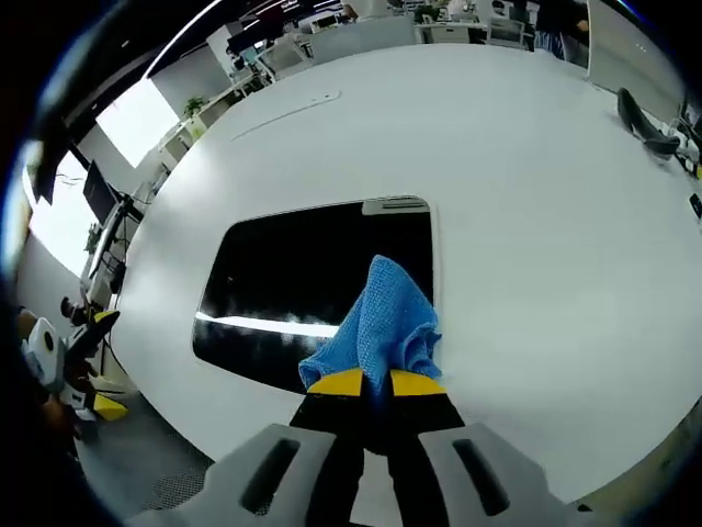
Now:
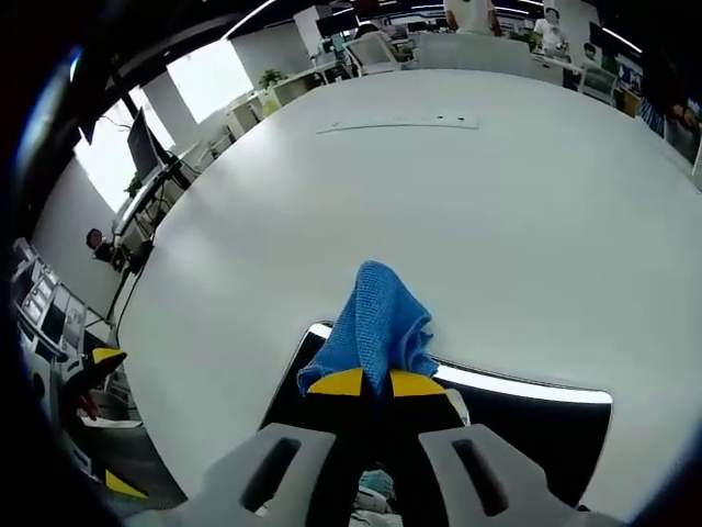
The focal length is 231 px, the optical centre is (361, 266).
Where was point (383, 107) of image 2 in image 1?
[279, 105]
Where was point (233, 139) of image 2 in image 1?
[169, 172]
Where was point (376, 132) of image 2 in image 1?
[271, 124]
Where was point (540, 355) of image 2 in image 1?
[358, 192]
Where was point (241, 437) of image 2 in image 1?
[197, 321]
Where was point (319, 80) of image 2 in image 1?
[239, 96]
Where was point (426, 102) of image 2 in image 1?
[309, 92]
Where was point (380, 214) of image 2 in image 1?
[267, 168]
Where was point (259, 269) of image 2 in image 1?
[203, 225]
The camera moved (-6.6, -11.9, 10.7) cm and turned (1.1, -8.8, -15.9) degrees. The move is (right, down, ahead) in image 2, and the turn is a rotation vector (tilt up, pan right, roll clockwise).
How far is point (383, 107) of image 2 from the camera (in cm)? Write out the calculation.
Match in image 1: (279, 105)
Lens distortion: too large to triangulate
Depth ~ 40.6 cm
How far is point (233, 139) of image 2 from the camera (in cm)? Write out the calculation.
Match in image 1: (169, 172)
Lens distortion: too large to triangulate
Depth ~ 381.5 cm
